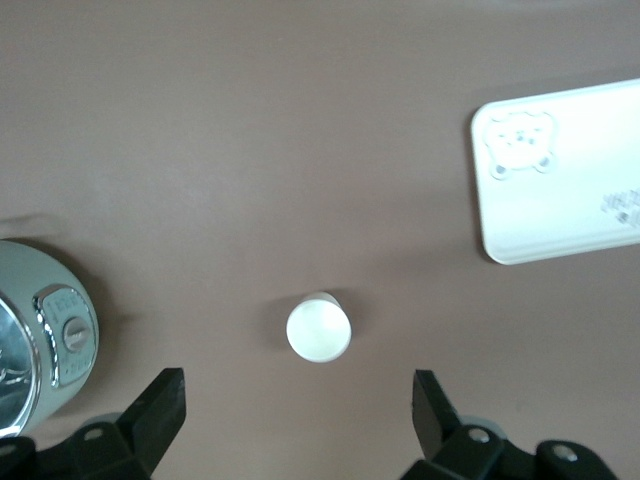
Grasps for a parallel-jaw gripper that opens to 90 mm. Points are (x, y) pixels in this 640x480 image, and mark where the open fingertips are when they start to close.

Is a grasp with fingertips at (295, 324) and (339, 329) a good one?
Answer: No

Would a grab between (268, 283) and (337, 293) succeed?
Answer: No

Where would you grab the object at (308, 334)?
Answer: [[282, 325], [352, 321]]

